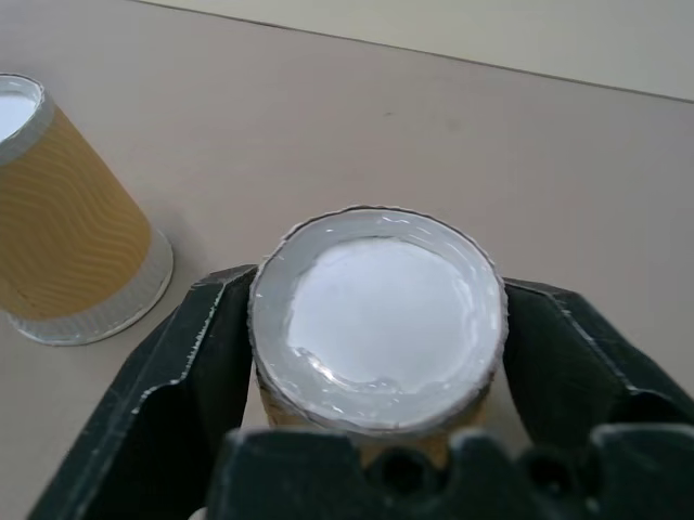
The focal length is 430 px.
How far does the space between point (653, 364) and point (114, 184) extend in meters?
0.176

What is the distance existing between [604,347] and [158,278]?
170mm

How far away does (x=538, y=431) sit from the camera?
0.080 m

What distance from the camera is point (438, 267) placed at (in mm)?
88

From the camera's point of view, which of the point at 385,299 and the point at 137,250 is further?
the point at 137,250

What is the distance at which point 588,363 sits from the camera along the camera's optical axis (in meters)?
0.067

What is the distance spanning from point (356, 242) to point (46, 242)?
4.33 inches

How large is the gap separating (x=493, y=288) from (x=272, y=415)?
1.97 inches

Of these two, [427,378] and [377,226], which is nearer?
[427,378]

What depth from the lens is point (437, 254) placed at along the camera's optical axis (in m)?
0.091

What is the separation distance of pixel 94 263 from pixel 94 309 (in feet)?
0.070

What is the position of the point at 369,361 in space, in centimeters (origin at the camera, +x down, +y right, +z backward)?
(1.9, 0.5, -7.7)

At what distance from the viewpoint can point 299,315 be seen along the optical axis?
0.083 metres

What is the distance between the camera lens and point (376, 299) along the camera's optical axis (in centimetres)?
8.5

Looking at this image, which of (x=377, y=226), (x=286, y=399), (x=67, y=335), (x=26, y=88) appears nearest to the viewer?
(x=286, y=399)

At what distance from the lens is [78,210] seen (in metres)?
0.145

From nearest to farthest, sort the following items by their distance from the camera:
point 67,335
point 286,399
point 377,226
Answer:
point 286,399, point 377,226, point 67,335

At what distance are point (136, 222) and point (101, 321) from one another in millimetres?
42

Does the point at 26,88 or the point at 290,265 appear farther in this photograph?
the point at 26,88

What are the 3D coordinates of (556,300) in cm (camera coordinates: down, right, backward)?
(0.8, 4.0, -8.0)

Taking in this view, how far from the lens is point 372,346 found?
0.079 metres

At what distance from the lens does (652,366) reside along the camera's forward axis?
6.3 cm

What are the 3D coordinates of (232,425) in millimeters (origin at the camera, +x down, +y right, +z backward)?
(31, -20, -79)
